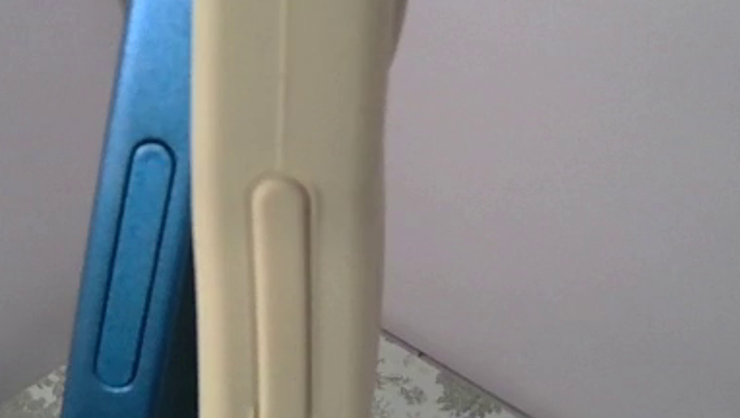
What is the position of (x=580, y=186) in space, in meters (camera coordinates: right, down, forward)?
(0.113, -0.012, 0.465)

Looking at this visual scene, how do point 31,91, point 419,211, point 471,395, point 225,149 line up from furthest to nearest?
1. point 31,91
2. point 471,395
3. point 419,211
4. point 225,149

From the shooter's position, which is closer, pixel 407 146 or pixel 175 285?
pixel 175 285

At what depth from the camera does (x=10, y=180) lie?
27.14 inches

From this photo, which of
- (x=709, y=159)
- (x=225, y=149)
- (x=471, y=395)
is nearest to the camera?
(x=225, y=149)

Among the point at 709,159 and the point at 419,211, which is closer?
the point at 709,159

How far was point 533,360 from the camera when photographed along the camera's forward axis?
58.3 centimetres

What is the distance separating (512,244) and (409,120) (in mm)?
103

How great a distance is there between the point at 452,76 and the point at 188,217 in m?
0.443

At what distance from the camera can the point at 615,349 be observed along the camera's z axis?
0.515 m

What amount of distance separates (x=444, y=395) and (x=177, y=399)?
0.592m

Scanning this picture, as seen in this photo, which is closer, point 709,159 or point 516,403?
point 709,159

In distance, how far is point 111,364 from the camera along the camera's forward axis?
6.2 centimetres

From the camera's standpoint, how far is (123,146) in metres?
0.059

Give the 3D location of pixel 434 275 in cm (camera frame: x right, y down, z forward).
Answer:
(4.6, 4.9, 61.5)

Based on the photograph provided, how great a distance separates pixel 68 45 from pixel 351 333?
0.698 m

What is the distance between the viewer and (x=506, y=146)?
49.0cm

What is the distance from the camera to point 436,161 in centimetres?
54.7

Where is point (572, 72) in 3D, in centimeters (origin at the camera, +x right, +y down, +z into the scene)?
(10.1, -6.9, 42.8)

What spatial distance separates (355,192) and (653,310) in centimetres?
45.5

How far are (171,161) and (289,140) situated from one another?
0.013m

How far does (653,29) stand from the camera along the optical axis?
1.257 feet

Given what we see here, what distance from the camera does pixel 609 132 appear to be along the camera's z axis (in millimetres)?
431
